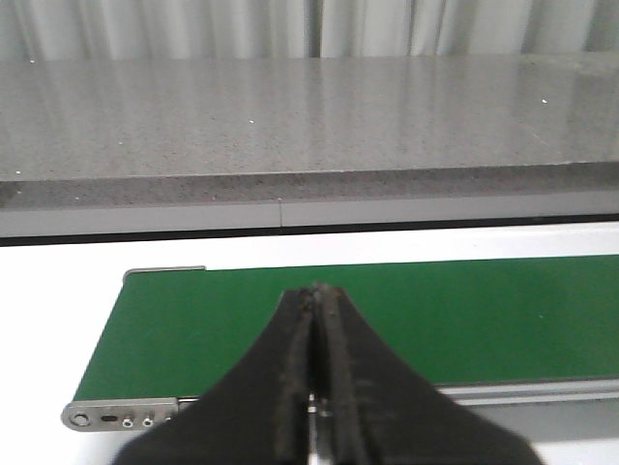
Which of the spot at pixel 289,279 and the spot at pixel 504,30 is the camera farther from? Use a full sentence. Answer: Between the spot at pixel 289,279 and the spot at pixel 504,30, the one lying at greater depth is the spot at pixel 504,30.
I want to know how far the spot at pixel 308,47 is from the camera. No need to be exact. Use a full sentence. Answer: The camera sees the spot at pixel 308,47 at a depth of 106 centimeters.
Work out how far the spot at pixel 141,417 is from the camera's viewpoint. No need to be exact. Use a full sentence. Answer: The spot at pixel 141,417 appears at a camera distance of 34 centimeters.
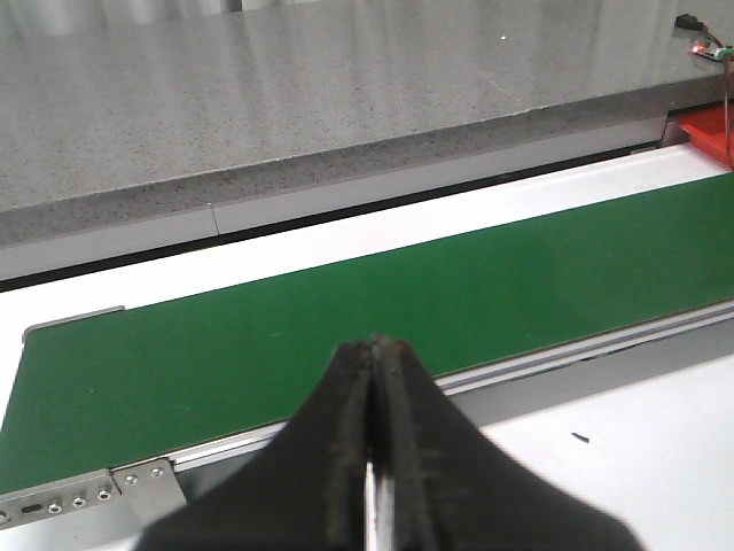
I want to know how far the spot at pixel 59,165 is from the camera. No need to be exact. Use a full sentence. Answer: The camera sees the spot at pixel 59,165 at a depth of 62 centimeters.
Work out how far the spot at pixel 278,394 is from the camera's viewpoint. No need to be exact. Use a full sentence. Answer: The spot at pixel 278,394 appears at a camera distance of 39 centimeters.
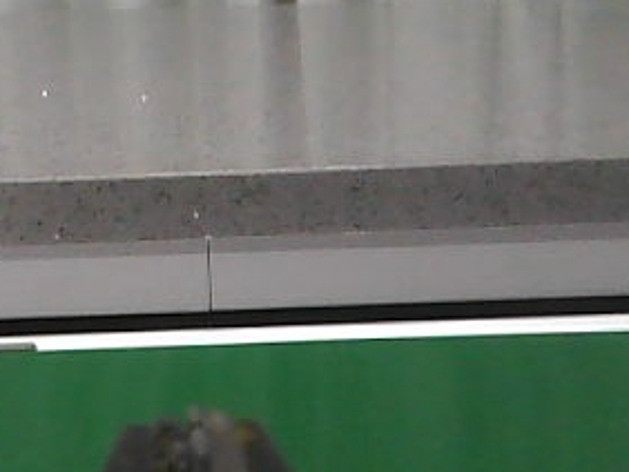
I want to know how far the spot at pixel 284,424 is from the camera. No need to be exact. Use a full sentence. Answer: The camera sees the spot at pixel 284,424 at a depth of 40 centimeters.
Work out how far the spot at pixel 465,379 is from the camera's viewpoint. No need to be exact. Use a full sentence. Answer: The spot at pixel 465,379 appears at a camera distance of 43 centimeters.
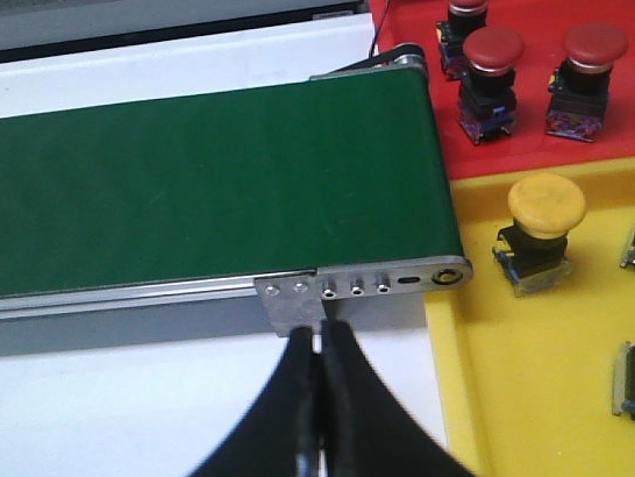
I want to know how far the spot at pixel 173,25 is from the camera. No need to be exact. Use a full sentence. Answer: The camera sees the spot at pixel 173,25 at a depth of 55 centimeters.
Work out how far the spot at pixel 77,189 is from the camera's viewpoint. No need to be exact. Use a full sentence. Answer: The spot at pixel 77,189 appears at a camera distance of 35 centimeters.
